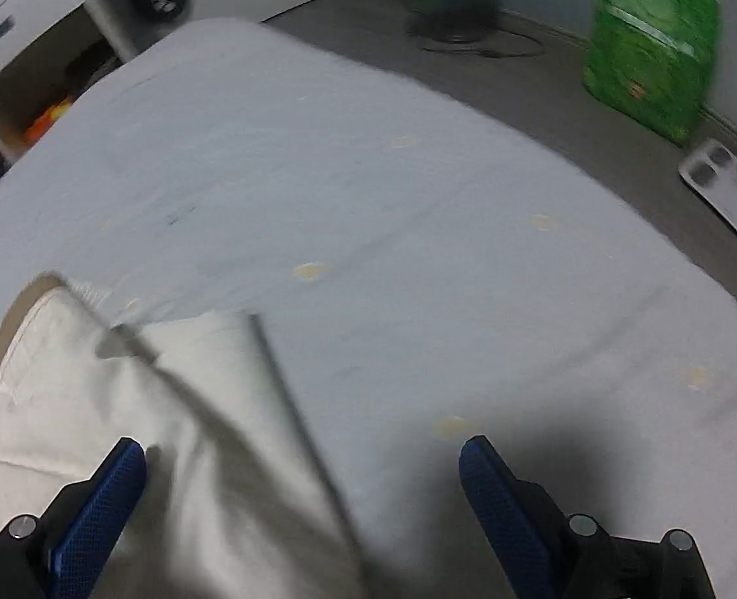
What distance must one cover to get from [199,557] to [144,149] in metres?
0.333

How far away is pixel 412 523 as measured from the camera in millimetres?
132

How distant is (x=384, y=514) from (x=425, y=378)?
0.185 feet

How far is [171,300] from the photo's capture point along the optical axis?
0.633ft

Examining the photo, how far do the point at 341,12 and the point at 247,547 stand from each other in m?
1.787

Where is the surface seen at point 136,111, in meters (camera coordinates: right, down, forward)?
(-0.258, -0.229, 0.373)

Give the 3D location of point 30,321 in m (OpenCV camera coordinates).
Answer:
(-0.141, 0.006, 0.124)

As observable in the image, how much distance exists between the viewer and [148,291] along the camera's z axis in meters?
0.198

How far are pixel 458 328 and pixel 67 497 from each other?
0.153 meters

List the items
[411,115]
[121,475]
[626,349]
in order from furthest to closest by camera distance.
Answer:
[411,115] → [626,349] → [121,475]

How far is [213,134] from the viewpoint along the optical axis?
0.881 ft

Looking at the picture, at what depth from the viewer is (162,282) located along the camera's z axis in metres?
0.200

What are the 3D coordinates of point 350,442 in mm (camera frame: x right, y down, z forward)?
(-6, 56, 151)

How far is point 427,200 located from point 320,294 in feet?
0.246

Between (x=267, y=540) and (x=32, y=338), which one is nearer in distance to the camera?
(x=267, y=540)

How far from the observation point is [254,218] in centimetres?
21.5

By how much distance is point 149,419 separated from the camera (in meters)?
0.104

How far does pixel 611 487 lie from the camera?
125 mm

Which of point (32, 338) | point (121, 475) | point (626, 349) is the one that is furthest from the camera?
point (626, 349)

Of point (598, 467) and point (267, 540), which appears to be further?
point (598, 467)

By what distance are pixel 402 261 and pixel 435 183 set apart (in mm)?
52

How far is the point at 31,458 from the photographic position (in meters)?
0.095
